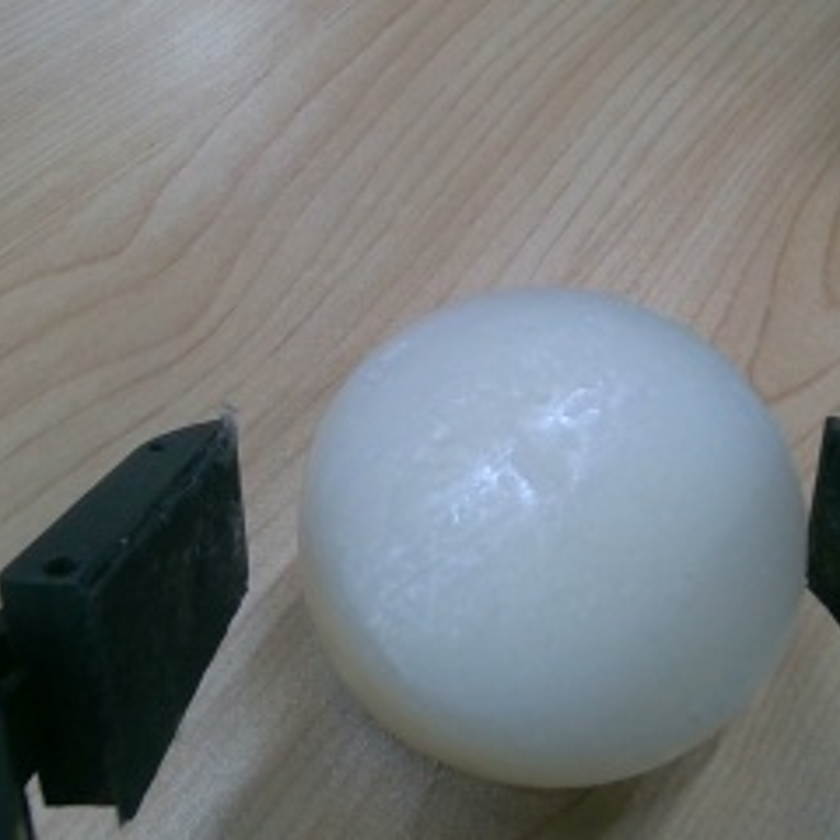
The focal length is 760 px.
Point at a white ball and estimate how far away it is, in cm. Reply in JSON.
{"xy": [554, 516], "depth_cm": 9.0}
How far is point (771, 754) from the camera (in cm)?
11.2
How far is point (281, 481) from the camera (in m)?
0.131
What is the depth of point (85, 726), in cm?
6.5
